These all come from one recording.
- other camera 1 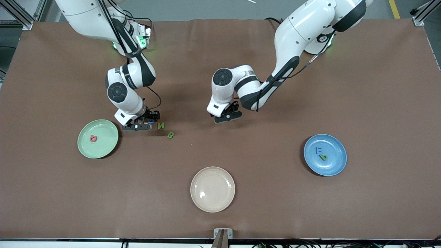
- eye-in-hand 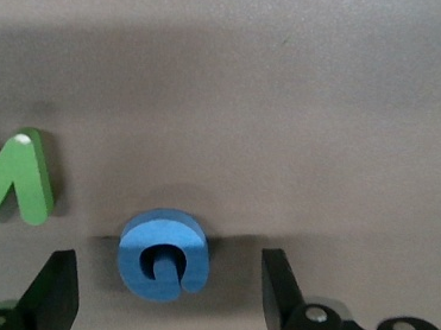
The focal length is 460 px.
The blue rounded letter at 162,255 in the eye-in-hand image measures 3.1 centimetres across.
